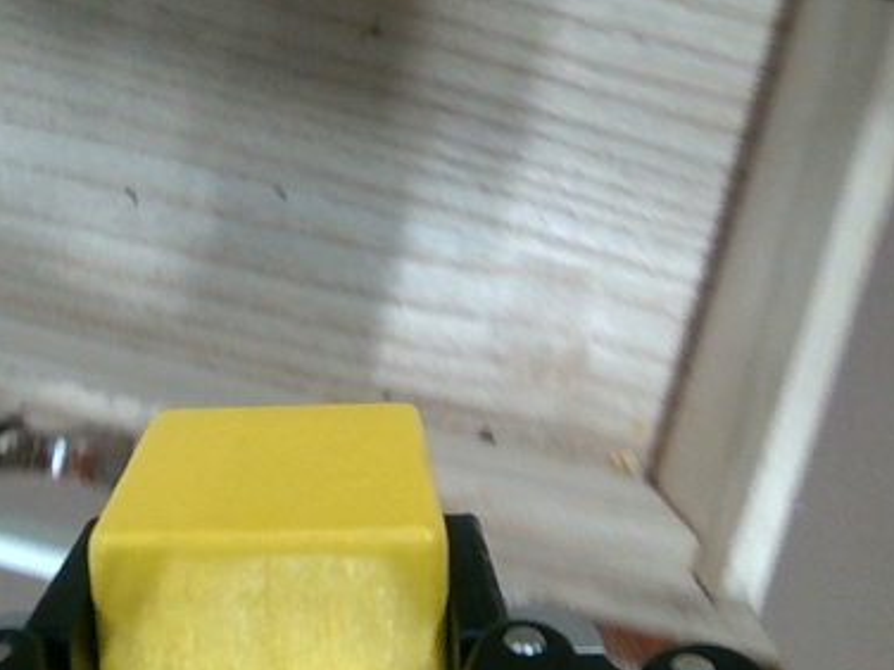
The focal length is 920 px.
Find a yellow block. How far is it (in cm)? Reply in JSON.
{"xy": [267, 547], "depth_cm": 12.4}
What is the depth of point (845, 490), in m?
0.376
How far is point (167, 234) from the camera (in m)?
0.254
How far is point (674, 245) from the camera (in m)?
0.250
